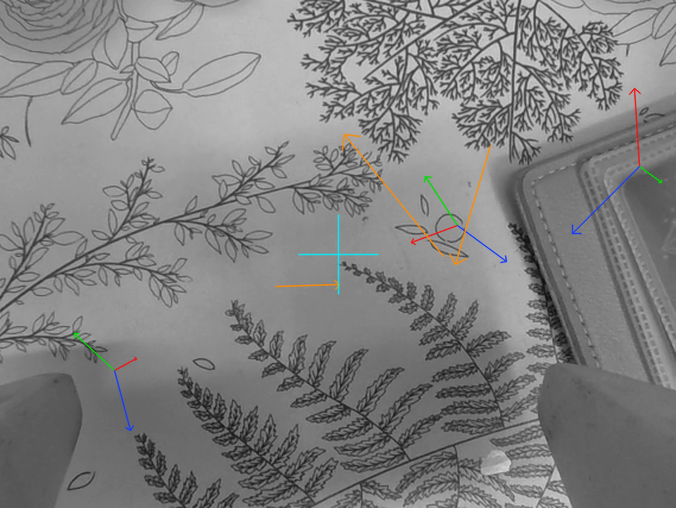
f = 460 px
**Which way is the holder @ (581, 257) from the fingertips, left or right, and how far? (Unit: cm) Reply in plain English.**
Estimate: 7 cm to the right.

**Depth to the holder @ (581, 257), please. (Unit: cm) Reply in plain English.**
Looks like 11 cm.

